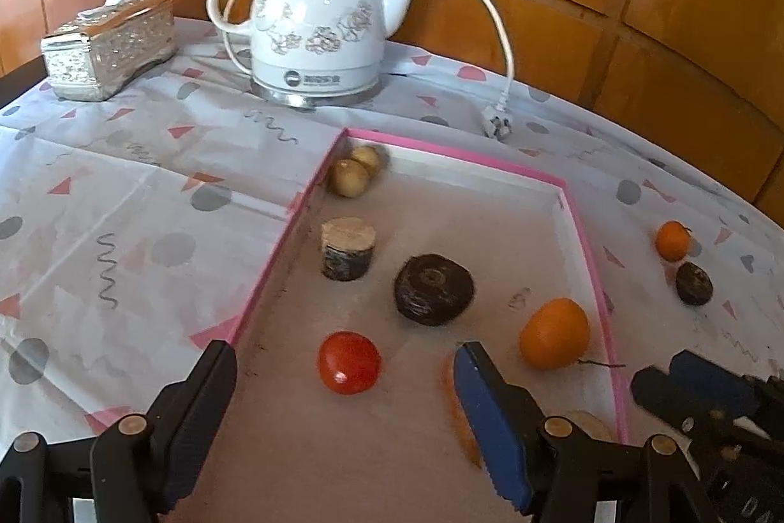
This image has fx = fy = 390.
Prompt: If the cut brown stub at (347, 248) were put where the white kettle at (322, 20) is and the white kettle at (322, 20) where the cut brown stub at (347, 248) is, would the white kettle at (322, 20) be moving toward the camera?
Response: Yes

Prompt: If someone said the tomato at (349, 362) is nearer the camera than the white kettle at (322, 20), would they be wrong or right?
Response: Right

Prompt: Should I tell someone to clear more table space for the dark round fruit at (434, 290) than for the silver tissue box at (108, 49)?
Response: No

